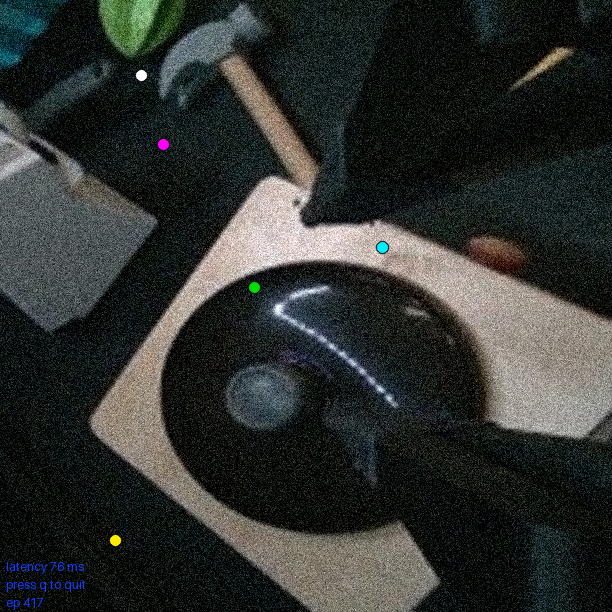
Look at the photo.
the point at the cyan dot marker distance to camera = 28.8 centimeters
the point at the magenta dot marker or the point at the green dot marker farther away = the point at the magenta dot marker
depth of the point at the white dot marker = 46.5 centimeters
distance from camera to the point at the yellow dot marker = 44.6 centimeters
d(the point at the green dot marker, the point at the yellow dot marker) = 27.2 centimeters
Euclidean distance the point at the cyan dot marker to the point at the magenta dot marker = 22.4 centimeters
